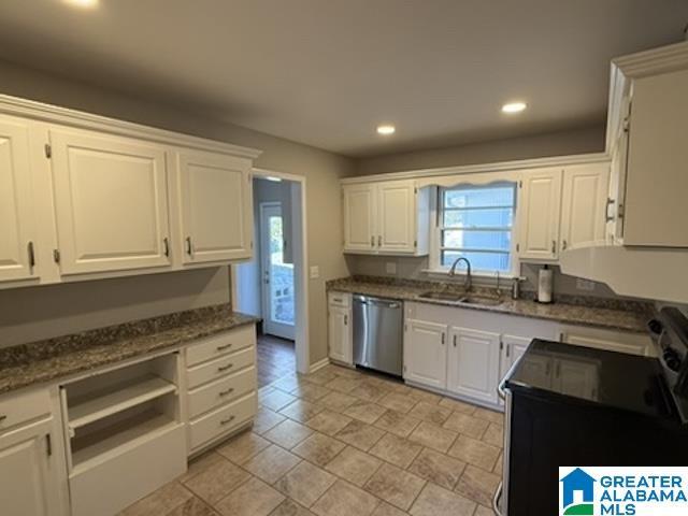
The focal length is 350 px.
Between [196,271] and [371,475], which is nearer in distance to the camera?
[371,475]

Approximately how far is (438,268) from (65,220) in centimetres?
342

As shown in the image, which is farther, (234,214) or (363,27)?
(234,214)

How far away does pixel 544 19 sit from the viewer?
5.05 ft

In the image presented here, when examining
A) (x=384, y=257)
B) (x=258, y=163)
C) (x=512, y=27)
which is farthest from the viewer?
(x=384, y=257)

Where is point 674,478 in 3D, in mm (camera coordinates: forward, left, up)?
(1418, -1342, -897)

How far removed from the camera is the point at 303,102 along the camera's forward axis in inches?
101

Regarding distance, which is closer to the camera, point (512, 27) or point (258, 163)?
point (512, 27)

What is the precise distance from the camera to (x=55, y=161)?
1.83 m

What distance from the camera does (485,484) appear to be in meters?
2.26

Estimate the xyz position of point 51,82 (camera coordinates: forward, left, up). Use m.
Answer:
(2.08, 1.74, 1.05)

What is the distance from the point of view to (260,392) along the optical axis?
3.55 m

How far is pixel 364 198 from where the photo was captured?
13.6 feet

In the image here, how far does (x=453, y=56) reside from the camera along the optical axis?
6.15 ft

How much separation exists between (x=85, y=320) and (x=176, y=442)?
99 cm

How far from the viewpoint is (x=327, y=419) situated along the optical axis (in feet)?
9.96

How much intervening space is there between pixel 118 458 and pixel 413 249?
3.05 metres

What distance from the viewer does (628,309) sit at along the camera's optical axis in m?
2.97

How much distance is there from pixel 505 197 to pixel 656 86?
103 inches

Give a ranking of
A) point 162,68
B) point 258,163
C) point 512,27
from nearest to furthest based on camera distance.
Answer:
point 512,27
point 162,68
point 258,163

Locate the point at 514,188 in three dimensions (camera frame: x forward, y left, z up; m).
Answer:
(3.58, -1.75, 0.71)

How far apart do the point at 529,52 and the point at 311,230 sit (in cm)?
263

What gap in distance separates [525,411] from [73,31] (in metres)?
2.80
